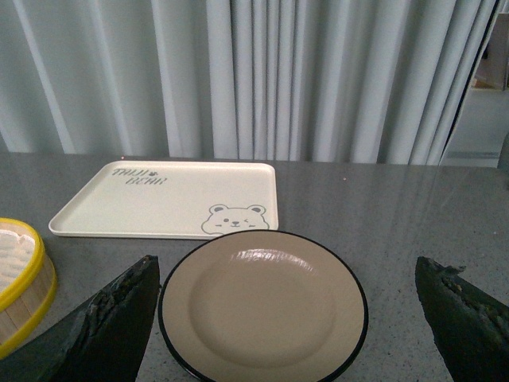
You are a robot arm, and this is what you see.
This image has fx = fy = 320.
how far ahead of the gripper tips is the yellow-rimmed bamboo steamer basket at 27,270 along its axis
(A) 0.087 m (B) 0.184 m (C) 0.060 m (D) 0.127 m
B
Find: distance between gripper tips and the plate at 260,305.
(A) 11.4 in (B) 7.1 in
A
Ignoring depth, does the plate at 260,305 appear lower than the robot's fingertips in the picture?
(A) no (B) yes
B
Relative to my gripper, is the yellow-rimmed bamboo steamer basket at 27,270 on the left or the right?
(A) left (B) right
A
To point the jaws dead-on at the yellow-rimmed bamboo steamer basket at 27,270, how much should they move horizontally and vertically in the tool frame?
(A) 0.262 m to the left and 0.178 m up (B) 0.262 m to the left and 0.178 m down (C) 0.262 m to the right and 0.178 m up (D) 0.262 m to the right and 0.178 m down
B
